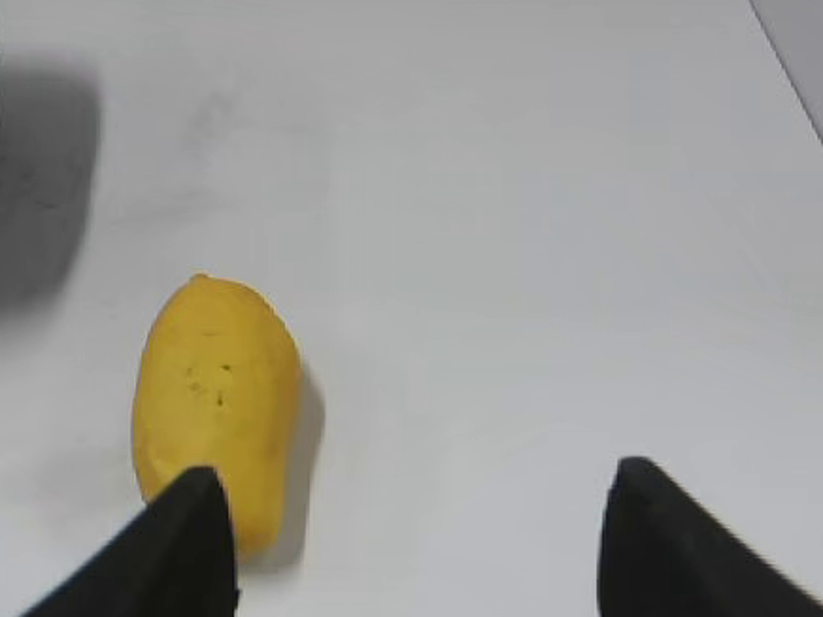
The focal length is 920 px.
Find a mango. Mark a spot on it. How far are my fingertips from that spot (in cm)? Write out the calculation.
Where the fingertips would meet: at (423, 542), depth: about 12.1 cm
Mango: at (216, 393), depth: about 32.7 cm
Ahead = object depth - fingertip depth = 32.7 - 12.1 = 20.6 cm
Right of the fingertips: about -7.5 cm
Down from the fingertips: about -1.0 cm
Straight-line distance = sqrt(ahead^2 + right^2 + down^2) = sqrt(20.6^2 + (-7.5)^2 + (-1.0)^2) = 21.9 cm
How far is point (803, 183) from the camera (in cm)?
47.3
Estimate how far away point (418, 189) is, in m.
0.466
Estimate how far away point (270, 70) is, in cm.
51.8
